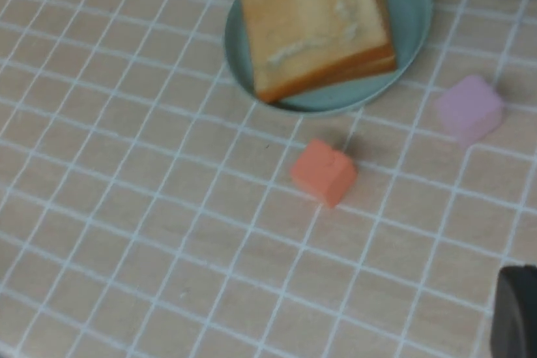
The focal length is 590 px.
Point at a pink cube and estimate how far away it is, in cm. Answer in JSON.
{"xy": [468, 106], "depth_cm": 44.1}
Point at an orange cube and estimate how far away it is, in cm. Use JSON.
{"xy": [324, 173], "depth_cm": 45.0}
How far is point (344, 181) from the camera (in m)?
0.462
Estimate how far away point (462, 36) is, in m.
0.505
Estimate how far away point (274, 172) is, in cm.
50.0
